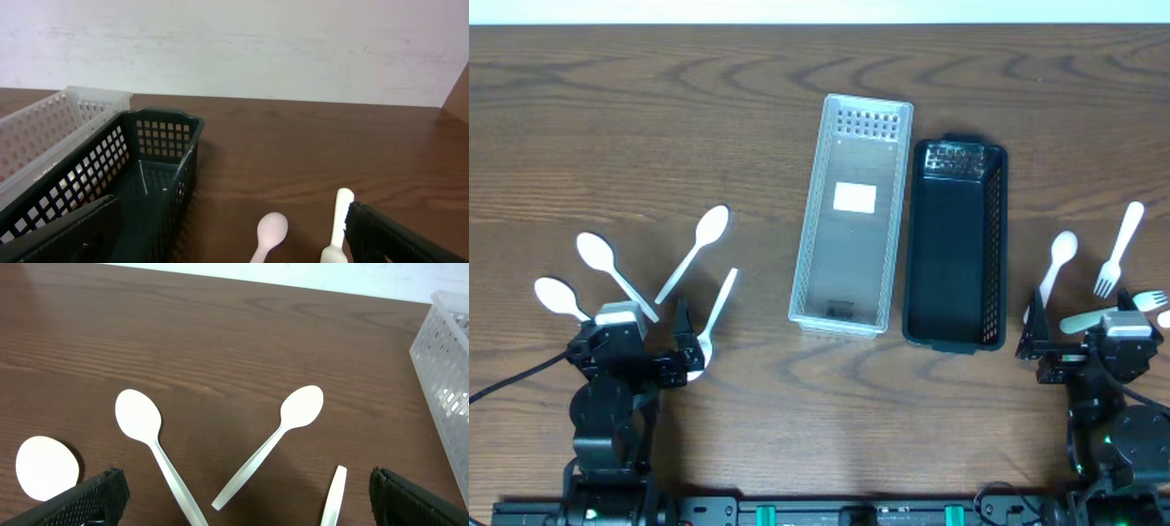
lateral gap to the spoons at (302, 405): right 6.1 cm
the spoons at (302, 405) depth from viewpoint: 27.9 cm
